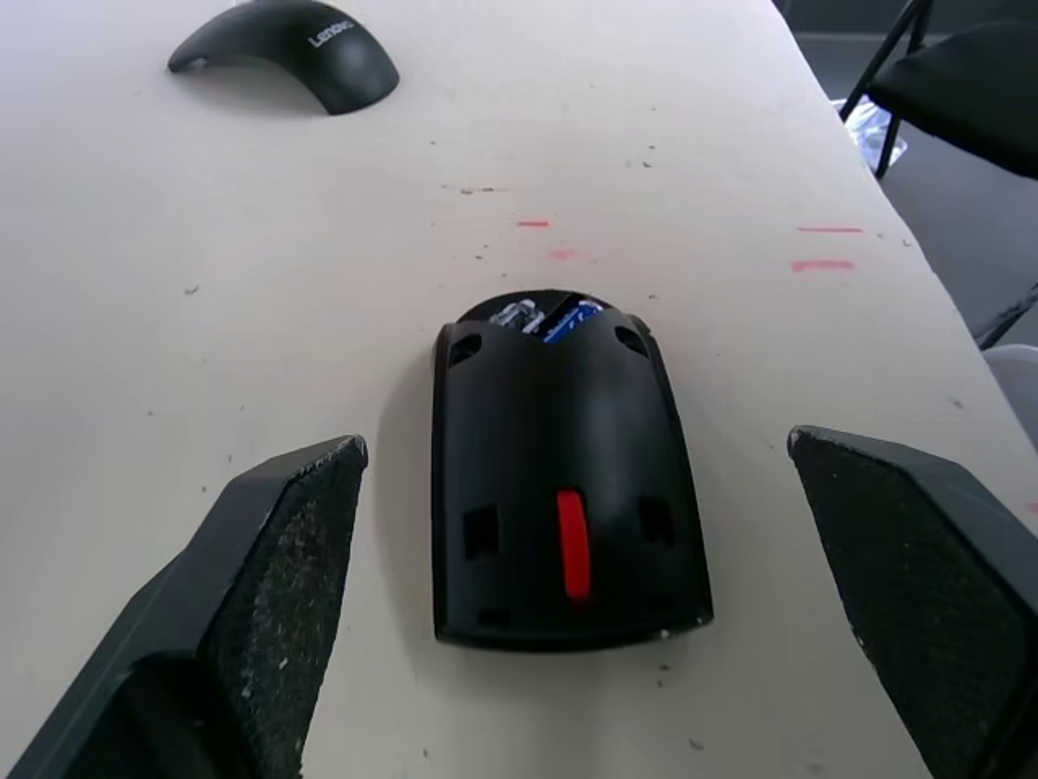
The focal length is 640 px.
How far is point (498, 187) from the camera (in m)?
0.236
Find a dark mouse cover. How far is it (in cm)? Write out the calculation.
Location: (292, 57)
Opposite edges: (202, 25), (398, 78)
Size in the image = √((398 − 202)² + (78 − 25)²) = 203 px
Physical size ≈ 9.0 cm
Depth = focal length × physical size / size in the image = 640 × 9.0 / 203 = 28.4 cm
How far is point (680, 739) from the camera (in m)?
0.121
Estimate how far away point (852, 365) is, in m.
0.181
